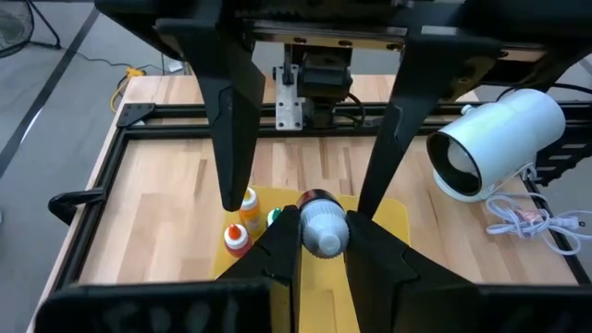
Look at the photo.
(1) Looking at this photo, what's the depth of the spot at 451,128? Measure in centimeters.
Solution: Depth: 41.9 cm.
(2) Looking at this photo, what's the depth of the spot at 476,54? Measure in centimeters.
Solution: Depth: 9.2 cm.
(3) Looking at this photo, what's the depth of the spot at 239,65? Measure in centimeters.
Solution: Depth: 13.0 cm.
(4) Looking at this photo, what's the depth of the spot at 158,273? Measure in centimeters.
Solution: Depth: 42.9 cm.
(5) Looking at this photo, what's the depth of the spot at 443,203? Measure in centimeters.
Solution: Depth: 50.5 cm.
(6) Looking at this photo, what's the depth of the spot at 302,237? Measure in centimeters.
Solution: Depth: 9.1 cm.
